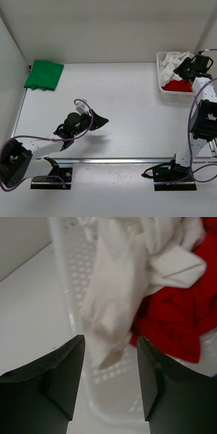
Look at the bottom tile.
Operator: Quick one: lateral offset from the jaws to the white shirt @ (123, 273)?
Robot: 1.2 centimetres to the right
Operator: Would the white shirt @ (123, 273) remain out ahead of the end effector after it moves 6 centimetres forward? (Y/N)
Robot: Y
